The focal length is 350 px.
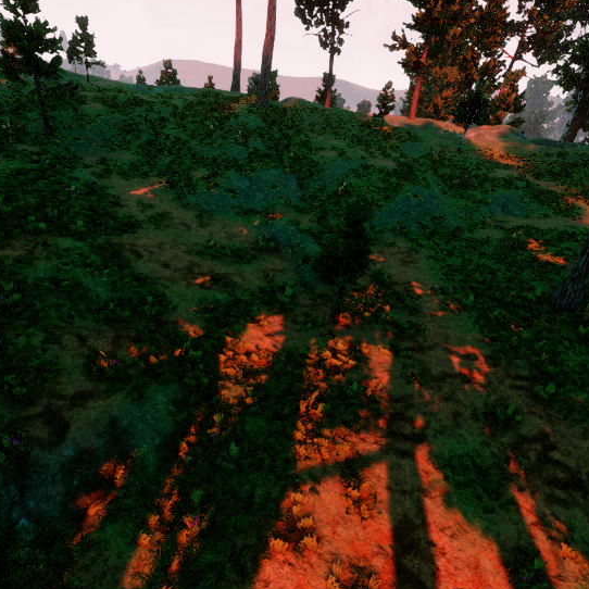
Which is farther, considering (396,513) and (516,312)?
(516,312)

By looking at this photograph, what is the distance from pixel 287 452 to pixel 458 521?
3.12 m

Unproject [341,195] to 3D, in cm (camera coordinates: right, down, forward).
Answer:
(257, -536, 1901)

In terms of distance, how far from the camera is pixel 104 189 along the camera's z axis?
15.4 m

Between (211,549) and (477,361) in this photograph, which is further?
(477,361)

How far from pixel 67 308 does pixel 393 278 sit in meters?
10.5

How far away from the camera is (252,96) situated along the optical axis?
3215 cm

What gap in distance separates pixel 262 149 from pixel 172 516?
19.9m

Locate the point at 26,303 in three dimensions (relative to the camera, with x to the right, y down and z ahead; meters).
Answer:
(-6.12, 0.22, 8.05)

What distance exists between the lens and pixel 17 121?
813 inches

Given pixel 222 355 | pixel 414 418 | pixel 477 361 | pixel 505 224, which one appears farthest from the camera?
pixel 505 224

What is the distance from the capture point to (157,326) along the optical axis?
28.2 ft

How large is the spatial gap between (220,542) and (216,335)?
4781mm

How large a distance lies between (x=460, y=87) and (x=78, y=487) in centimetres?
6542

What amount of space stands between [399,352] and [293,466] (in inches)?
180

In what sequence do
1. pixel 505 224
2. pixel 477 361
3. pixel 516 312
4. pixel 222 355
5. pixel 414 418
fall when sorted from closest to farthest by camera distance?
pixel 414 418, pixel 222 355, pixel 477 361, pixel 516 312, pixel 505 224

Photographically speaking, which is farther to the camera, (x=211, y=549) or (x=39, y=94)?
(x=39, y=94)

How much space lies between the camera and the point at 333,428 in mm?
6977

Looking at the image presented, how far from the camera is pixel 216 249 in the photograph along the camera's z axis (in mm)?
12712

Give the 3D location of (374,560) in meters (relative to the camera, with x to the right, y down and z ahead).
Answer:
(1.21, 4.03, 5.11)

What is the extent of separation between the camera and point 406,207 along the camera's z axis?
1817cm

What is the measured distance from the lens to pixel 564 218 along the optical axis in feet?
61.1

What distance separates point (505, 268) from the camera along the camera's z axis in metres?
13.6
